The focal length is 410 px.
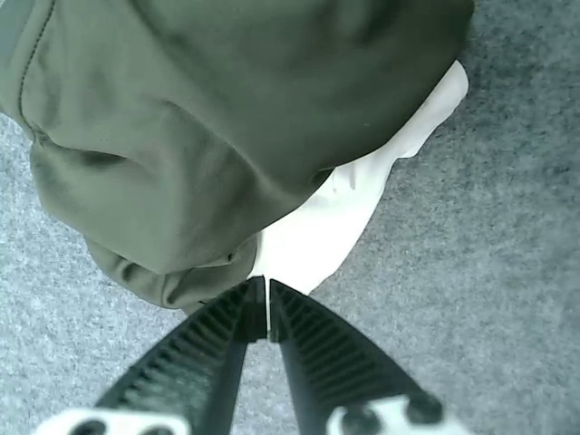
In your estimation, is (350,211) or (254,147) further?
(350,211)

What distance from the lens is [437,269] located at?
0.224m

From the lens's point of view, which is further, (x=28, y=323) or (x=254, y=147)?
(x=28, y=323)

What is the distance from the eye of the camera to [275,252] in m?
0.202

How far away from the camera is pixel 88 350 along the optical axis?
0.278 meters

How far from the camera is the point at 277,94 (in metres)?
0.155

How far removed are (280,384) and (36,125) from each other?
19.5 cm

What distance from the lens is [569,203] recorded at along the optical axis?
0.674 feet

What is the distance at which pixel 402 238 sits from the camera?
224 millimetres

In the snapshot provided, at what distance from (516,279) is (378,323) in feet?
0.252

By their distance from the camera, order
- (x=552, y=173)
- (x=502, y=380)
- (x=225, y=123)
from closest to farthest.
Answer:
(x=225, y=123)
(x=552, y=173)
(x=502, y=380)

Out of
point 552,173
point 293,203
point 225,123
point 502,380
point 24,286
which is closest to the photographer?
point 225,123

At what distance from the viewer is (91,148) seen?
16.4cm

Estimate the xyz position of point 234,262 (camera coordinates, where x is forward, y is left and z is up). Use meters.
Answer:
(0.190, 0.025, -0.021)

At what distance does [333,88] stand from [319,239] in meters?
0.071

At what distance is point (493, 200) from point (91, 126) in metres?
0.191

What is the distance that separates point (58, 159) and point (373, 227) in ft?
0.538

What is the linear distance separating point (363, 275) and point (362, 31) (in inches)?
5.06

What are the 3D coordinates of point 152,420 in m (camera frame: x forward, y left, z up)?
(0.071, 0.024, -0.035)

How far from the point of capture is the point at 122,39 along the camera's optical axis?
14.5 centimetres

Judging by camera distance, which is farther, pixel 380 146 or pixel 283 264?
pixel 283 264

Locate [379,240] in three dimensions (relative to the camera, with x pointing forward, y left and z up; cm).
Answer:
(22.6, -5.0, -1.3)

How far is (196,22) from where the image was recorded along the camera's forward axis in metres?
0.149
